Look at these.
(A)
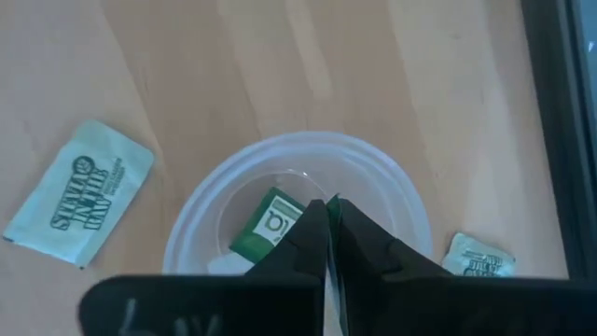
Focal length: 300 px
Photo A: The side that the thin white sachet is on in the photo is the left.
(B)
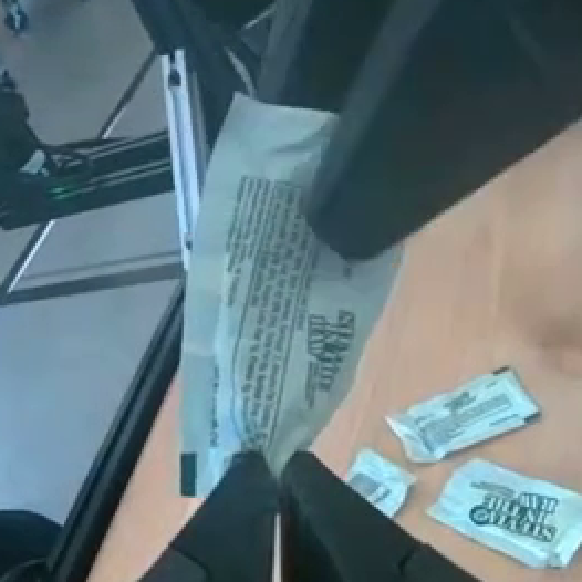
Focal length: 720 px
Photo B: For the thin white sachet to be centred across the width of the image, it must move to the left.
